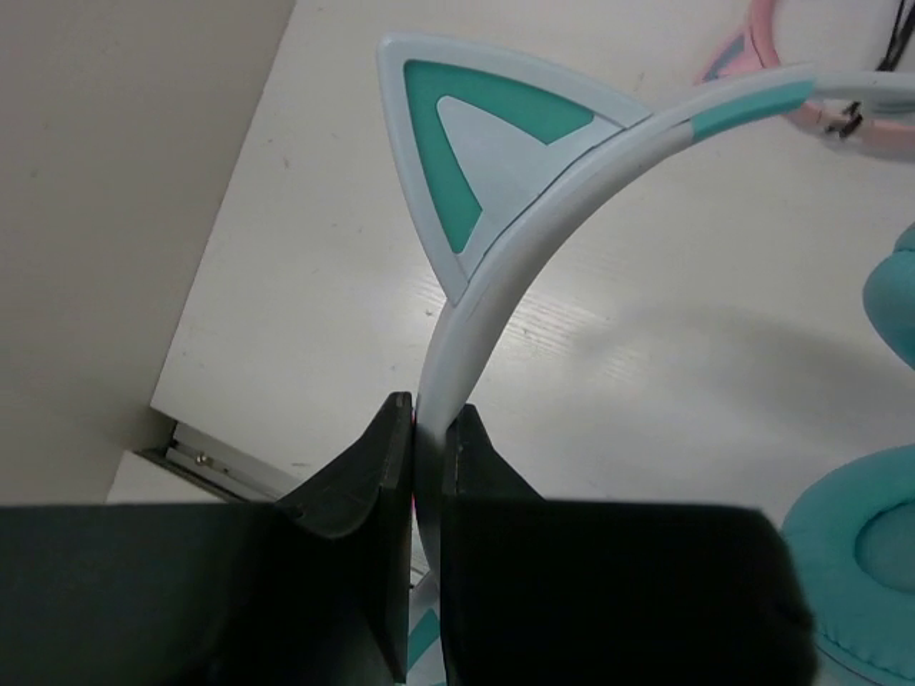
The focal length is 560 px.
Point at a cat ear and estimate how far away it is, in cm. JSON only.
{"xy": [488, 122], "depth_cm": 10.8}
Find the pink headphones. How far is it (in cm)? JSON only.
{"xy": [748, 53], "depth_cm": 36.4}
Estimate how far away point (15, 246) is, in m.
0.346
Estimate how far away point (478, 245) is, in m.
0.114
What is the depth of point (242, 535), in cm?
3.3
